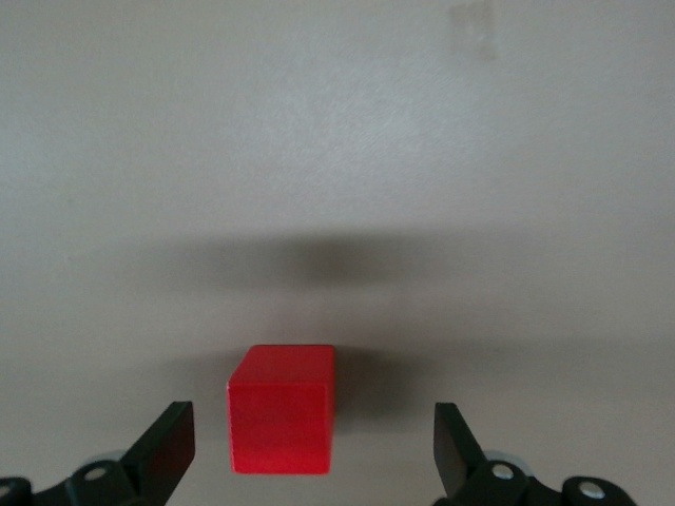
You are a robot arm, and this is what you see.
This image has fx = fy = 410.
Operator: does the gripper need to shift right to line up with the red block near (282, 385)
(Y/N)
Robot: N
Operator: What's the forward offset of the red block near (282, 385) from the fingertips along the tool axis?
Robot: 24 mm
